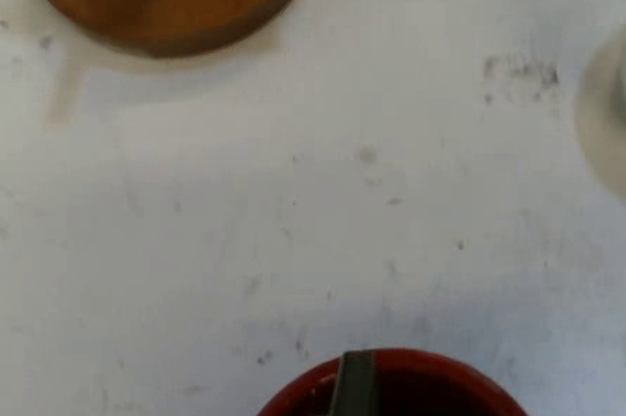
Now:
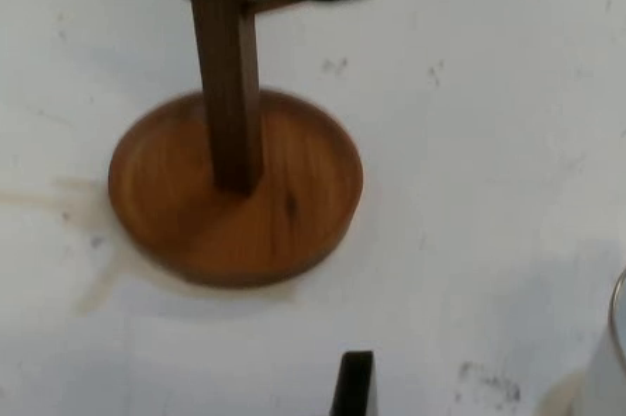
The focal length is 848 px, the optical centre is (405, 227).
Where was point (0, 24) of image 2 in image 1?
out of view
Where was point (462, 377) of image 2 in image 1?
[487, 76]
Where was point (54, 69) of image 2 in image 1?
out of view
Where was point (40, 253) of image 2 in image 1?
out of view
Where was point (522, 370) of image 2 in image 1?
[554, 47]
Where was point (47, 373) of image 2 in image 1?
[42, 195]
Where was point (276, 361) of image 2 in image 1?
[279, 117]
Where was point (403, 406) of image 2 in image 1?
[430, 125]
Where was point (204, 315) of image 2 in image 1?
[186, 89]
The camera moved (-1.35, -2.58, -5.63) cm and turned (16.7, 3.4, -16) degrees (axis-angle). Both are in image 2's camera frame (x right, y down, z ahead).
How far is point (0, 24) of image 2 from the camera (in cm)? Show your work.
Match in image 1: out of view, so can't triangulate
Estimated depth ≈ 60.9 cm
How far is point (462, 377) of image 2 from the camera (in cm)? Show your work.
Match in image 1: (487, 76)
Lens distortion: small
Without the rotation = (487, 76) rotated by (-16.7, -3.4, 16) degrees = (440, 343)
Parallax in y = 343 - 377 = -34 px
Pixels from centre = 343 - 227 = 116 px
Depth = (focal length * move down - pixels from centre * move ahead) / parallax = (848 * (-2.58) - 116 * (-5.63)) / (-34) = (-2187.84 - (-653.08)) / (-34) = -1534.76 / (-34) = 45.1 cm
